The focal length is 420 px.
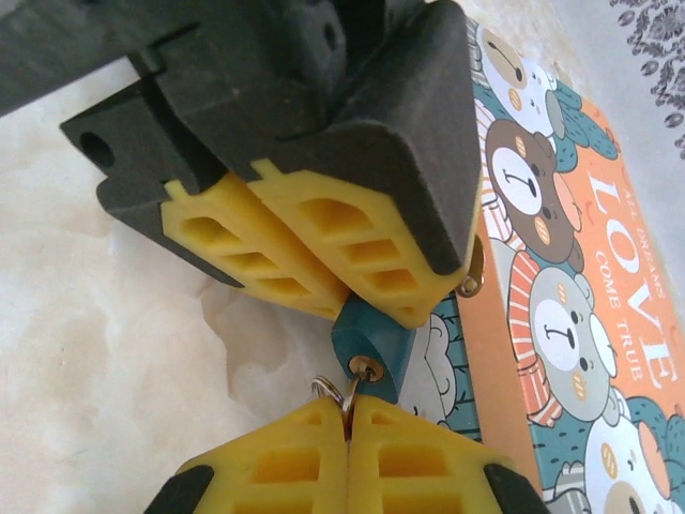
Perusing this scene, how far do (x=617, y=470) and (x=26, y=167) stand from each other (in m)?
0.192

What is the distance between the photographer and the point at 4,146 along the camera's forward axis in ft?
0.400

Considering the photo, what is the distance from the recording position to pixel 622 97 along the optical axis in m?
0.446

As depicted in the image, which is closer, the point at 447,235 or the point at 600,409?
the point at 447,235

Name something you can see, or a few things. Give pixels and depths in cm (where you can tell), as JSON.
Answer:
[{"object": "small split ring", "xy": [326, 387]}, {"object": "small blue padlock", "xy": [375, 337], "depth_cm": 9.2}, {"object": "brass keyhole", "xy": [369, 371], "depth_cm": 9.7}, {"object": "thin key", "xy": [353, 391]}, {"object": "colourful LOVE box", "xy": [578, 269], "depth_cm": 14.1}]

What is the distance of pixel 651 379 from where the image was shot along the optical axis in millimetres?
147

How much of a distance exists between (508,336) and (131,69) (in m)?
0.156

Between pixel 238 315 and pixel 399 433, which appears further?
pixel 238 315

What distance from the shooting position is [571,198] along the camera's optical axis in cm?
15.4

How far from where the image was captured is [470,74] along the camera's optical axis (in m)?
0.078

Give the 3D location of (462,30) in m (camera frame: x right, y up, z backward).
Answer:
(0.022, 0.043, -0.077)

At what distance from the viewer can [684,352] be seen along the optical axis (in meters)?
0.171

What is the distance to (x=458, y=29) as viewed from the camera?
0.246 feet

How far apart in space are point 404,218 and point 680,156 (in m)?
0.494

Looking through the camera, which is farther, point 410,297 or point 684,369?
point 684,369

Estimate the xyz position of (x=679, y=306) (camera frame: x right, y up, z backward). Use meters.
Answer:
(0.313, -0.042, -0.388)

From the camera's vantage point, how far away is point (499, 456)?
6.6 cm
